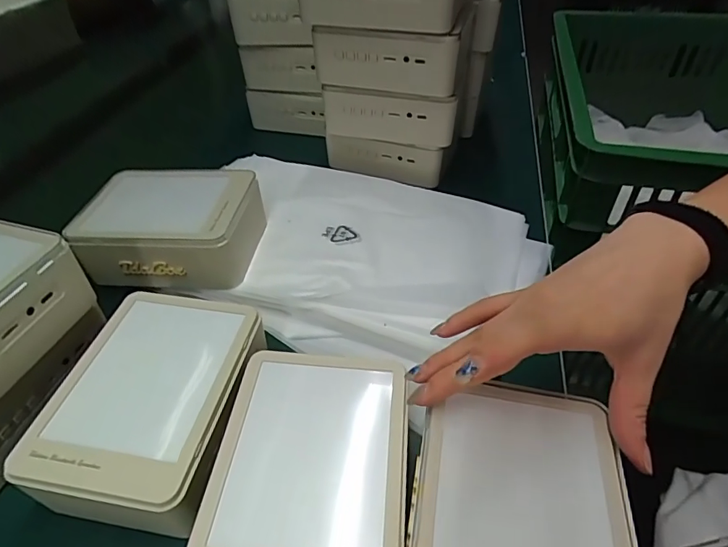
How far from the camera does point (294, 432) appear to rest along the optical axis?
271 mm

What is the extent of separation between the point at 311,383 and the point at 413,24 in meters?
0.31

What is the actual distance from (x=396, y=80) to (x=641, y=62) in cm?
51.9

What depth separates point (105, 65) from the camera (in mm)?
1076

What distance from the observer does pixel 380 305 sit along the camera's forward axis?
14.86 inches

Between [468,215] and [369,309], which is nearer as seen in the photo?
[369,309]

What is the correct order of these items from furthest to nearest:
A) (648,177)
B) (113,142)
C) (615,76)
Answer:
(113,142) → (615,76) → (648,177)

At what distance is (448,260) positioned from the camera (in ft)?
1.40

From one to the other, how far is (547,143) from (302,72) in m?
0.40

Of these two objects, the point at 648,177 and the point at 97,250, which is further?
the point at 648,177

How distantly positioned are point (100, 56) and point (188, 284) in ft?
3.08

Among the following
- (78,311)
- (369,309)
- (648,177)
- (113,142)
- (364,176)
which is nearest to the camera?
(78,311)

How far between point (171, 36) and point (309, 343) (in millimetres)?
1078

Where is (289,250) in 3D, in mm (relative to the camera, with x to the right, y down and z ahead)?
(-70, -21, 434)

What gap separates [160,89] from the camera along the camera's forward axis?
118.1 centimetres

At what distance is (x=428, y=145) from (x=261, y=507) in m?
0.38

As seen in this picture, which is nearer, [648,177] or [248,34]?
[648,177]

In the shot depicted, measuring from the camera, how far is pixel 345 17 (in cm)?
40.9

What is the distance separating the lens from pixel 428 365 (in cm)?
27.8

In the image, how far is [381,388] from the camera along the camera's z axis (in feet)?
0.93

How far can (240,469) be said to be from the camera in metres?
0.26

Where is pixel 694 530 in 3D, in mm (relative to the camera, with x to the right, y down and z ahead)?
(243, 188, 341)

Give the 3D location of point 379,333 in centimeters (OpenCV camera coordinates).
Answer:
(1.2, 4.7, 36.4)
